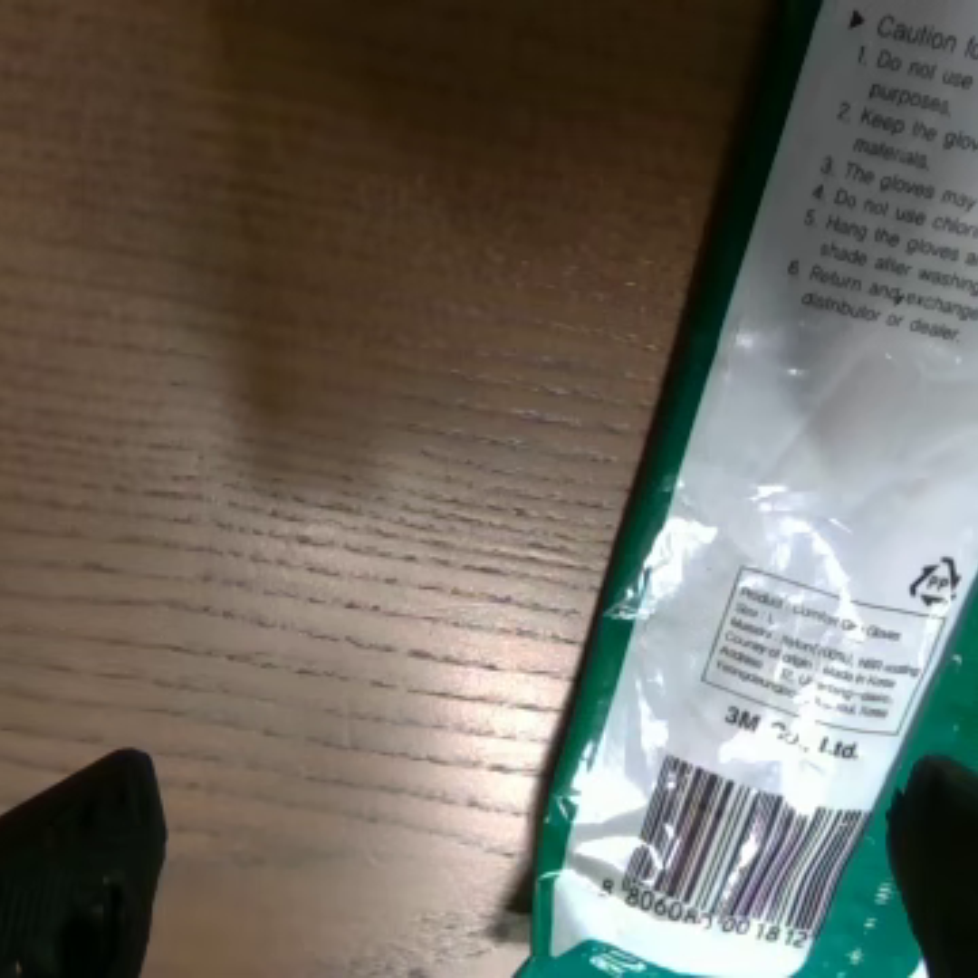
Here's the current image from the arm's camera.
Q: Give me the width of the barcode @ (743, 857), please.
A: 1.4 in
